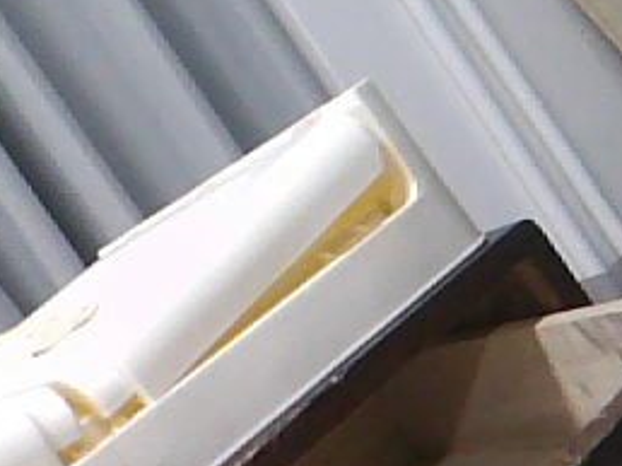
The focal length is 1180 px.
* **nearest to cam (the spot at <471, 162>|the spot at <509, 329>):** The spot at <509, 329>.
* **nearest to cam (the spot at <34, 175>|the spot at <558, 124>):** The spot at <34, 175>.
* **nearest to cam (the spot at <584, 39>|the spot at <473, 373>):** The spot at <473, 373>.
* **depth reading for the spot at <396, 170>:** 427 mm.
